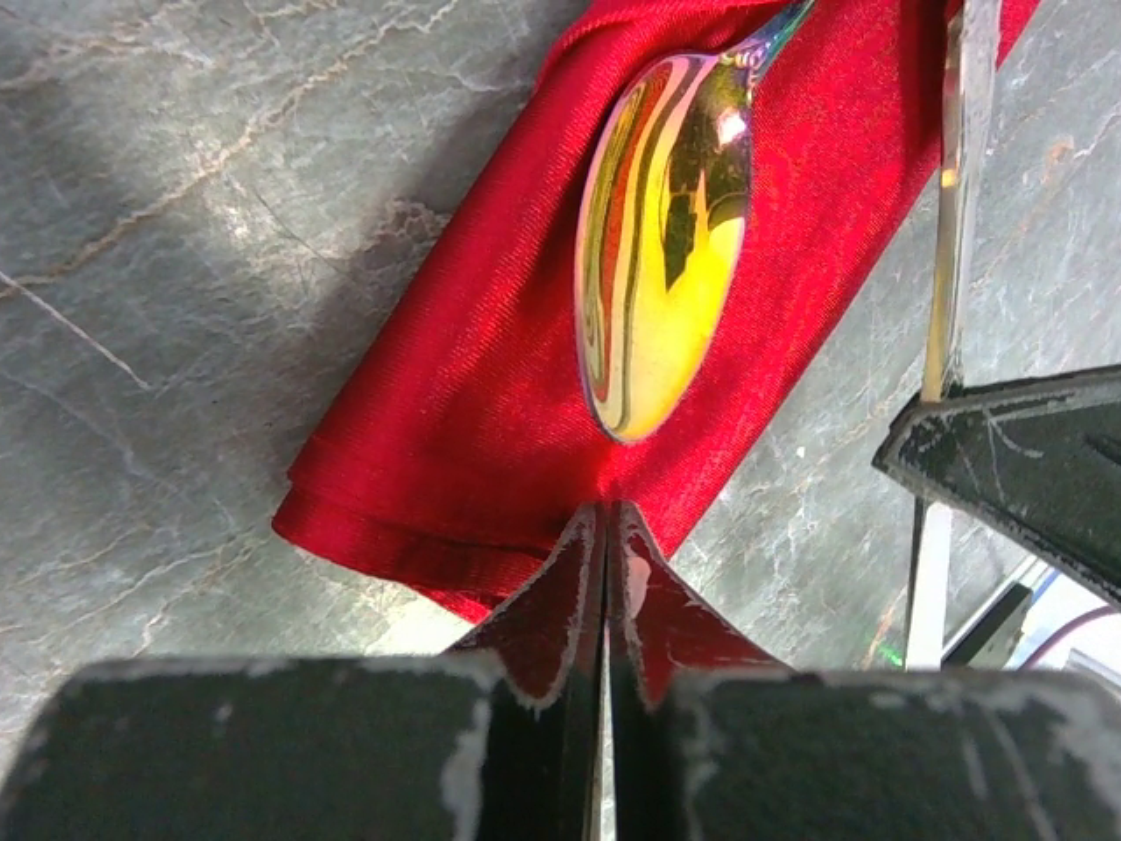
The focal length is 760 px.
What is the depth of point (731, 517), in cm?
20.9
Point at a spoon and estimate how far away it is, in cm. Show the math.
Location: (662, 214)
Edges: (601, 427), (709, 55)
Apparent size = sqrt((709 - 601)**2 + (427 - 55)**2) = 387 px
Real size ~ 6.1 cm
Distance from the camera = focal length * real size / apparent size = 760 * 6.1 / 387 = 12.0 cm
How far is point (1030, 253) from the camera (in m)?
0.28
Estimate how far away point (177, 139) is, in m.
0.09
